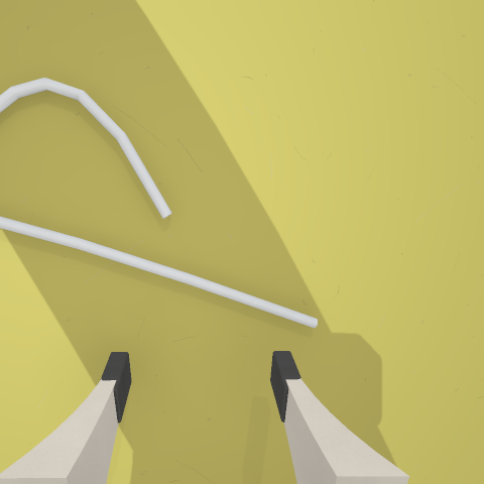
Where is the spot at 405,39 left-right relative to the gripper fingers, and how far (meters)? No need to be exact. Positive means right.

0.11

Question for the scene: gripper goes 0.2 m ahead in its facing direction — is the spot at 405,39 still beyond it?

No

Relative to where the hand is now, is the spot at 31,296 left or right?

left

